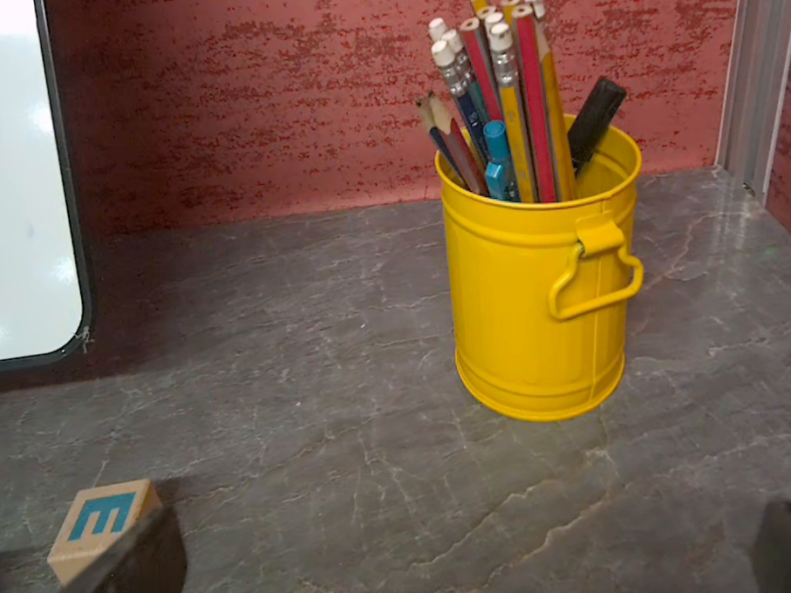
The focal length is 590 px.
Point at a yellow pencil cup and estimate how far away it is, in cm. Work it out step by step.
Position in the image: (545, 270)
Edges: (451, 288), (642, 268)
Size in the image = √((642 − 451)² + (288 − 268)²) = 192 px
Physical size ≈ 8.7 cm
Distance = focal length × physical size ÷ size in the image = 590 × 8.7 ÷ 192 = 26.7 cm
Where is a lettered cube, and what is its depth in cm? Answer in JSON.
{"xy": [103, 514], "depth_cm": 22.8}
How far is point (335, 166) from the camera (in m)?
0.493
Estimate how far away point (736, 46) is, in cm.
47.2
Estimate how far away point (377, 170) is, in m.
0.498
